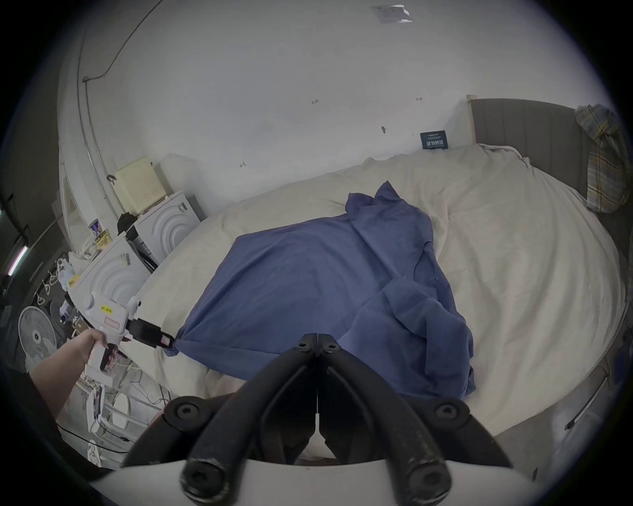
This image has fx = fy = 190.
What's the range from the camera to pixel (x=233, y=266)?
It's roughly 522 millimeters from the lens.
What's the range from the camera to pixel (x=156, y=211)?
It's roughly 1033 millimeters from the lens.
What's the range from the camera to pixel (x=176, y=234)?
It's roughly 1194 millimeters from the lens.
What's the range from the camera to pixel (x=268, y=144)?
It's roughly 1099 millimeters from the lens.
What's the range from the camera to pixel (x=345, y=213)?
It's roughly 531 millimeters from the lens.
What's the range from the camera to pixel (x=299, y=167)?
It's roughly 1165 millimeters from the lens.
